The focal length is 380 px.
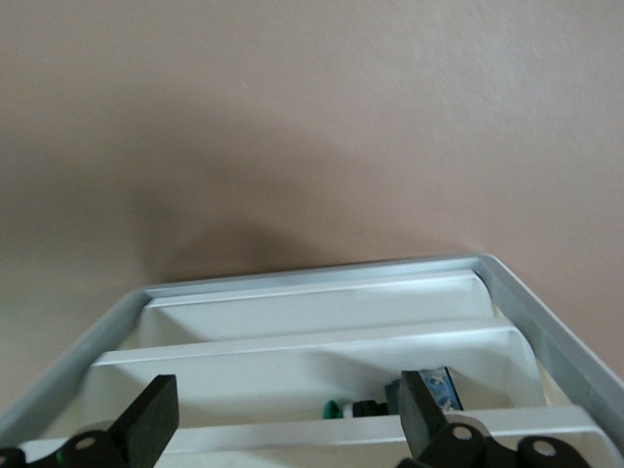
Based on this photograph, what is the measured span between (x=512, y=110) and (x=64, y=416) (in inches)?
12.65

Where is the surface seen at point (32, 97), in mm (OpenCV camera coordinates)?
(-201, -100, 266)

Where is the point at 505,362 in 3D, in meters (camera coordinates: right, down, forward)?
(0.105, 0.068, 0.206)

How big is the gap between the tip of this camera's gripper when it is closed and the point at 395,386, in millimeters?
84

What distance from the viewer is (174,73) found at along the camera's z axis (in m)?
0.253

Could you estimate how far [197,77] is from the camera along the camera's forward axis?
0.830 feet

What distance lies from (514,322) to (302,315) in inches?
5.56

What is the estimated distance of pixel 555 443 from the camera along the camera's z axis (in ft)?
0.312

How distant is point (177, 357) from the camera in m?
0.226

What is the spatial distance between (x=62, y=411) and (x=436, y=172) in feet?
0.879

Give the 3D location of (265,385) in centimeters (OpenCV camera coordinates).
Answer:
(-3.0, 8.9, 22.8)

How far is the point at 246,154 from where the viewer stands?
27.0 cm

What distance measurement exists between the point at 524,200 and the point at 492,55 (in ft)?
0.329

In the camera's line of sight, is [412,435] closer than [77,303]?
Yes

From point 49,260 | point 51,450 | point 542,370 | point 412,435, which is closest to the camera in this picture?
point 412,435

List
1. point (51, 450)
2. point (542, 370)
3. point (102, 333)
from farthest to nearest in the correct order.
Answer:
point (102, 333), point (542, 370), point (51, 450)

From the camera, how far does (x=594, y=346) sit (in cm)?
30.4

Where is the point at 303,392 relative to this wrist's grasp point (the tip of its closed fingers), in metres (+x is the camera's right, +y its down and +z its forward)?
(0.003, 0.031, 0.065)

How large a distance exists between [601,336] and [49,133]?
0.454 m

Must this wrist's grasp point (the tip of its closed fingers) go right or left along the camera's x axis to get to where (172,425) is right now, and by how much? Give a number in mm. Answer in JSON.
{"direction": "left", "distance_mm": 44}

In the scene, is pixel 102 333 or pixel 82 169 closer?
pixel 102 333

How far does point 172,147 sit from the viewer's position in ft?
0.892

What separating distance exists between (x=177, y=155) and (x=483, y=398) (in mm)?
255

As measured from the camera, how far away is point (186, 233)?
297 millimetres

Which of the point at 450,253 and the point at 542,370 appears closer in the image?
the point at 542,370

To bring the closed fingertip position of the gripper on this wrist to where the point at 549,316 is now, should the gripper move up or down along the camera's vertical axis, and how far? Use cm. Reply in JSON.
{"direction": "up", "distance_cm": 2.1}

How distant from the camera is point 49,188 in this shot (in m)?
0.291
